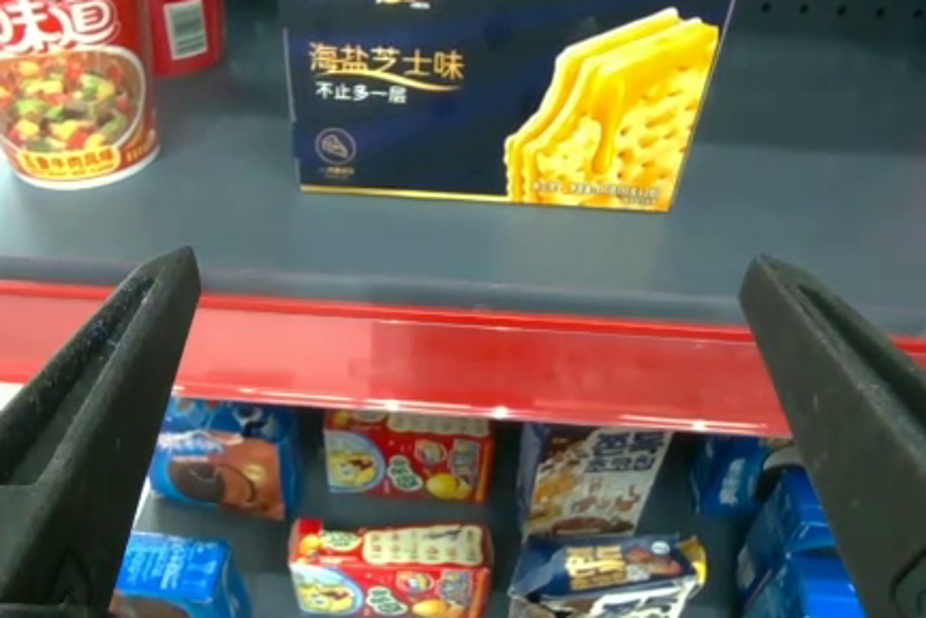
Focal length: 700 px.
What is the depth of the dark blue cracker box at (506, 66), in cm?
24.8
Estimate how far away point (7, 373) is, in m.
0.263
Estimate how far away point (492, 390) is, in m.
0.243
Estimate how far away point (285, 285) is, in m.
0.244
